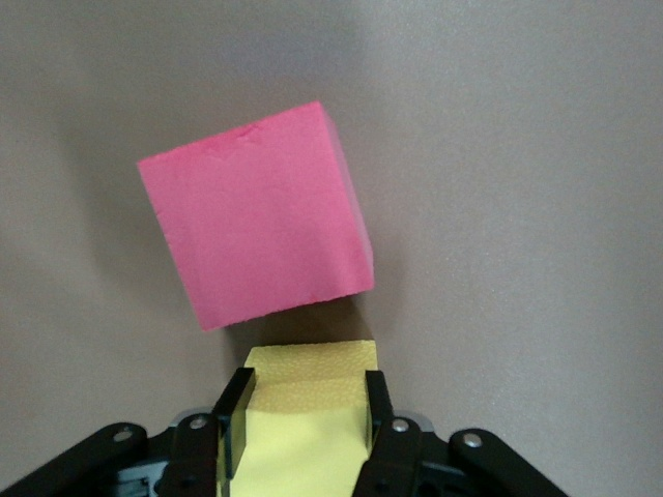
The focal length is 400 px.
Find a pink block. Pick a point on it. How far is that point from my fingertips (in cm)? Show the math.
Where the fingertips would meet: at (309, 404), depth ≈ 16.4 cm
Pink block: at (256, 207), depth ≈ 12.4 cm
Ahead = object depth - fingertip depth = 12.4 - 16.4 = -4.0 cm
Right of the fingertips ≈ -1.4 cm
Down from the fingertips ≈ -7.6 cm
Distance = √(ahead² + right² + down²) = √((-4.0)² + (-1.4)² + (-7.6)²) = 8.7 cm
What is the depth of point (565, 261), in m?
0.177
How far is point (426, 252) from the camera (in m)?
0.181
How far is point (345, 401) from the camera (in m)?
0.139
